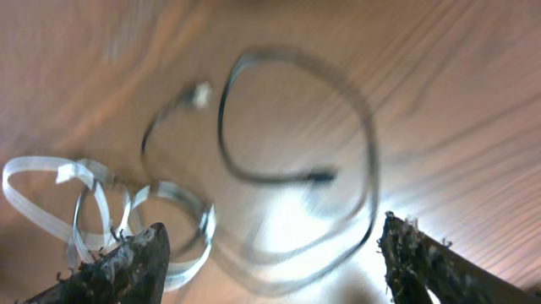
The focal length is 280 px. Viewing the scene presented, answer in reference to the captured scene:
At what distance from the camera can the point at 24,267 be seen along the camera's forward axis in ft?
1.111

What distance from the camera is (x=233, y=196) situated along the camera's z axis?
0.279m

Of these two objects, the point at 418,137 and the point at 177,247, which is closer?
the point at 418,137

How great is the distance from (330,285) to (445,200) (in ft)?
0.461

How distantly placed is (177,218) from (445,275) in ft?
0.883

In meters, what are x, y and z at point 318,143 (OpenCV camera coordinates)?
(0.047, -0.006, 0.256)

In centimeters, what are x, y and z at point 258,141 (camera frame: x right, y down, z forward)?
(-0.9, -0.9, 26.3)

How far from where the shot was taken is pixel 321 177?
0.858 feet

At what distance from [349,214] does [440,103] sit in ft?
0.419

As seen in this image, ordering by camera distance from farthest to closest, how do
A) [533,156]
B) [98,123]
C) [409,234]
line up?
[98,123] > [533,156] > [409,234]

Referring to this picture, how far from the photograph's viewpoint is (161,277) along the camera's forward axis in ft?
0.326

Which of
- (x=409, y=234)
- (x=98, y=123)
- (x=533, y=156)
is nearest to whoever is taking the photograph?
(x=409, y=234)

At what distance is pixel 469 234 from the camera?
9.92 inches

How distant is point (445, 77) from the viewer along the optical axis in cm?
22.8

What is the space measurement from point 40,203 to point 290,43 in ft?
1.090

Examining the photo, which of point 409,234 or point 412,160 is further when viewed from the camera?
point 412,160

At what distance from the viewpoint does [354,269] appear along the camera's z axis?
276 millimetres

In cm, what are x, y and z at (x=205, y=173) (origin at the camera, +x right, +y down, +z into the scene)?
(-6.3, 2.3, 27.8)

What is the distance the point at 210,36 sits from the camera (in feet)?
0.819

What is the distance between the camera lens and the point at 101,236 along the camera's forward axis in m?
0.313

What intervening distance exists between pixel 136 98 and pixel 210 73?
3.22 inches

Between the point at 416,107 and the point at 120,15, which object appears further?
the point at 120,15

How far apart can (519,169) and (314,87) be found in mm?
191
